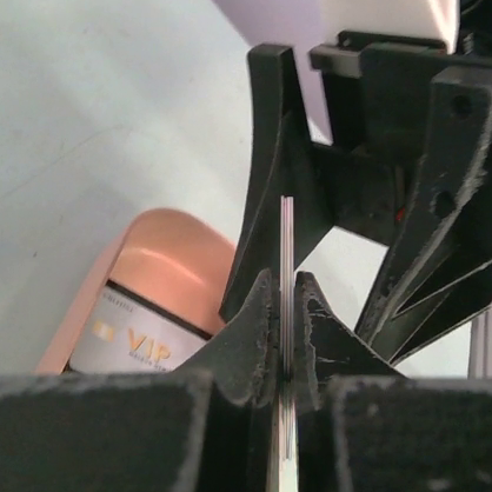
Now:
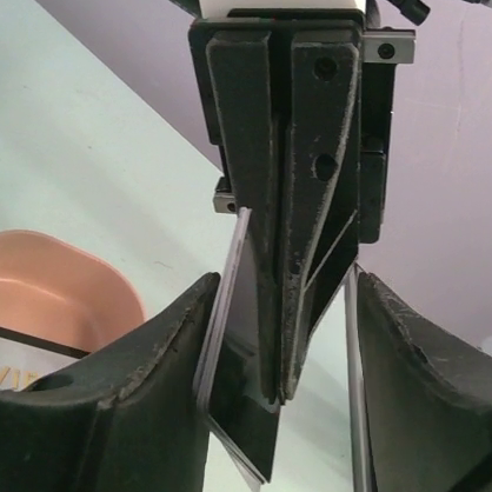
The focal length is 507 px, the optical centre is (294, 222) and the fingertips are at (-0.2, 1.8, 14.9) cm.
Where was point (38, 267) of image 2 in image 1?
[184, 247]
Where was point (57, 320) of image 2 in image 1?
[192, 300]
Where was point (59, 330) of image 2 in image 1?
[192, 309]
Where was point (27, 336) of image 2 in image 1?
[164, 310]
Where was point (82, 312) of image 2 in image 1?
[215, 296]
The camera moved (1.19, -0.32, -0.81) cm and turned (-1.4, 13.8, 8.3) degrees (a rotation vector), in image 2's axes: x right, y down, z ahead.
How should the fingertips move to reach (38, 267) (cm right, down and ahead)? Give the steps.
Same point in image 1: (184, 247)
Lens distortion: small, but the parallax is too slight for a reliable depth
Depth ≈ 29.0 cm
Right of the camera ≈ -14.8 cm
Down from the camera ≈ 2.6 cm
Offset = (right, down, depth) - fingertips = (-14.8, 2.6, 29.0) - (-0.2, 1.8, 14.9) = (-14.6, 0.8, 14.1) cm
Would the fingertips close on that exact spot? no
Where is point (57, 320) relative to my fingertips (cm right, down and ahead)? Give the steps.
Same point in image 1: (192, 300)
Lens distortion: small, but the parallax is too slight for a reliable depth
Depth ≈ 29.6 cm
Right of the camera ≈ -14.0 cm
Down from the camera ≈ 5.8 cm
Offset = (right, down, depth) - fingertips = (-14.0, 5.8, 29.6) - (-0.2, 1.8, 14.9) = (-13.8, 4.0, 14.7) cm
Would the fingertips close on that exact spot? no
